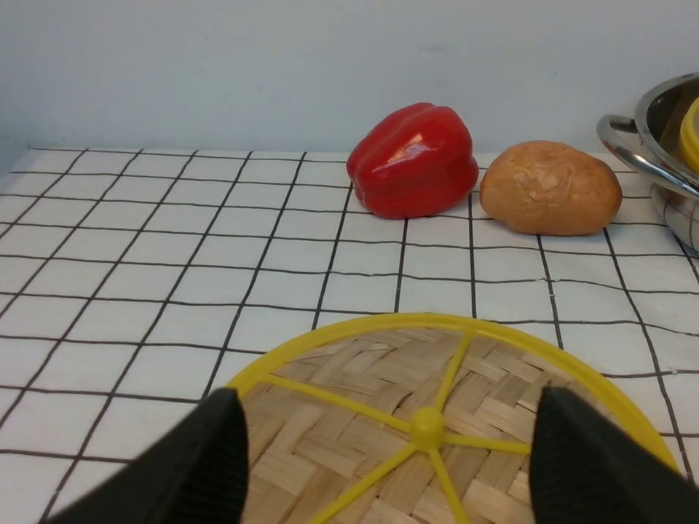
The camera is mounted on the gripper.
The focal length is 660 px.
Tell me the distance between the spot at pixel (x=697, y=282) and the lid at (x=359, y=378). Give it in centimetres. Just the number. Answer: 23.2
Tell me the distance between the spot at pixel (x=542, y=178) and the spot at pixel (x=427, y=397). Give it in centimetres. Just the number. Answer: 18.4
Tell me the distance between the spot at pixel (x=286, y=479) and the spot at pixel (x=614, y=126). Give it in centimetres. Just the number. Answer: 31.7
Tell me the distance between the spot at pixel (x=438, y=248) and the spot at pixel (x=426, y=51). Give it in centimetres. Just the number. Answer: 17.8
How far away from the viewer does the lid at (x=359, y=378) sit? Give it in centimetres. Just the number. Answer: 33.8
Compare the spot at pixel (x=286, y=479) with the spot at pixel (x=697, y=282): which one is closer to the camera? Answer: spot at pixel (x=286, y=479)
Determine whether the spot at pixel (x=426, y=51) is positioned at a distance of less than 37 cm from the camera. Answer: No
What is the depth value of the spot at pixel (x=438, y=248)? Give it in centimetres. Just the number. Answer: 44.9
